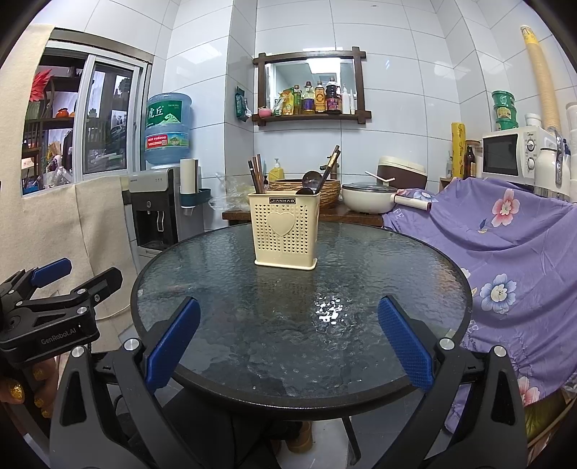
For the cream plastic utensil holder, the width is 13.5cm.
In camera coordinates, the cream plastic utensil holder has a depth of 43.8cm.
